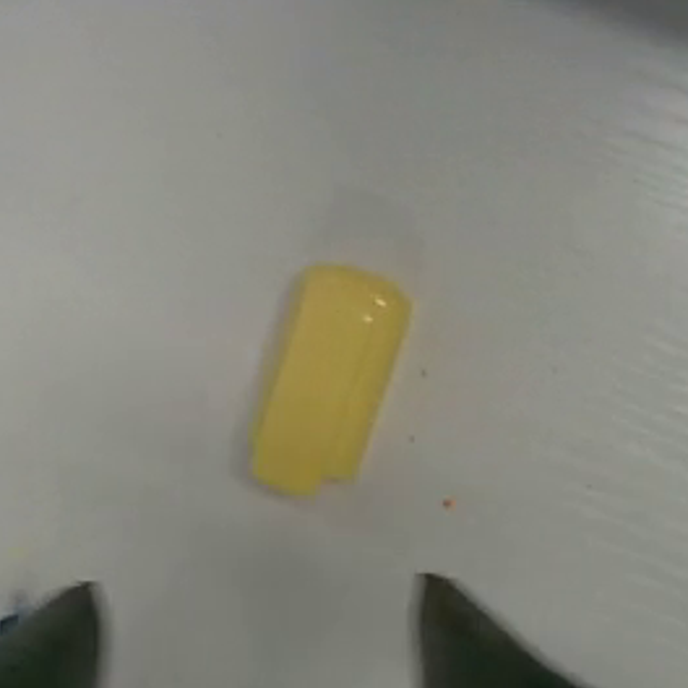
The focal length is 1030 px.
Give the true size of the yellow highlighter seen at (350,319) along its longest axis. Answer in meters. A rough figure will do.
0.05 meters
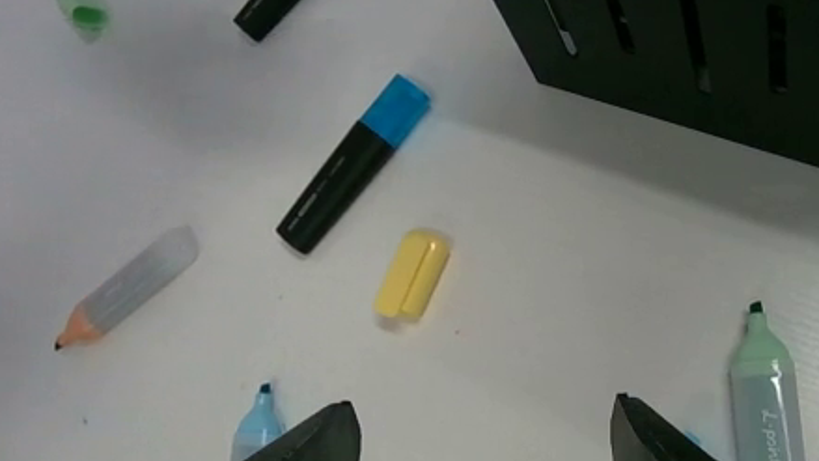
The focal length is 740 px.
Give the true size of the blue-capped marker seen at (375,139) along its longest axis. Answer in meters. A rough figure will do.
0.10 meters
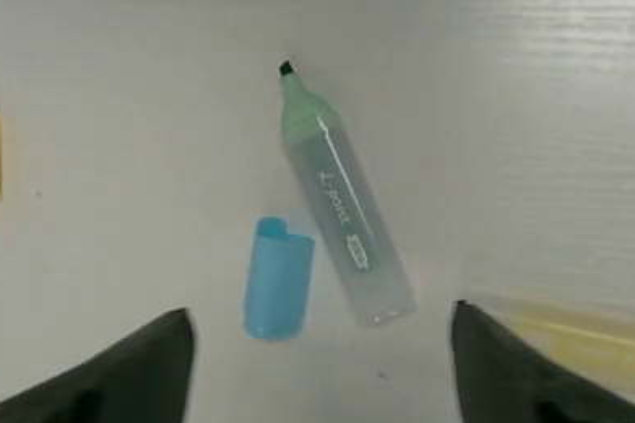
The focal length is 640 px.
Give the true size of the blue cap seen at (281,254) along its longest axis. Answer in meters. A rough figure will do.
0.04 meters
